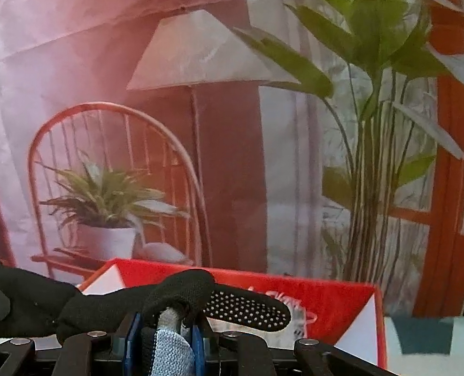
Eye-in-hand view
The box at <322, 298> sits 33.3 centimetres from the camera.
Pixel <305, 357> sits 8.0 centimetres from the camera.
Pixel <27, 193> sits 71.4 centimetres from the camera.
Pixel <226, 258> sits 64.5 centimetres from the camera.
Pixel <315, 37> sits 48.4 centimetres from the camera.
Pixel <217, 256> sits 64.9 centimetres from the camera.
